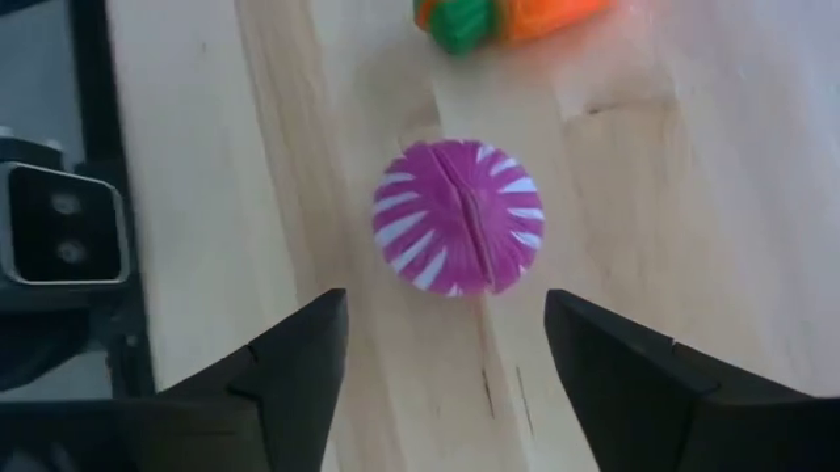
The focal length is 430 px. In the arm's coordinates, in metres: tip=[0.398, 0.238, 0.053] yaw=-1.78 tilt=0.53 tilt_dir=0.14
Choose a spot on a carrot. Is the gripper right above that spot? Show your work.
Carrot: at (511, 20)
Where the gripper would land: (474, 304)
Offset right in the picture ≈ 0.015 m
Offset up in the picture ≈ 0.100 m
Picture right, in the arm's axes = (cos(yaw), sin(yaw)) = (cos(-1.78), sin(-1.78)) = (-0.208, -0.978)
Picture up, in the arm's axes = (-sin(yaw), cos(yaw)) = (0.978, -0.208)
Move = offset right × picture right + offset up × picture up = 0.015 × (-0.208, -0.978) + 0.100 × (0.978, -0.208) = (0.095, -0.035) m
Target = tip + move = (0.398, 0.238) + (0.095, -0.035) = (0.493, 0.203) m
Length of the move = √(0.095² + (-0.035)²) = 0.101 m
Lined up (within 0.02 m)? 0.101 ≥ 0.02, so no
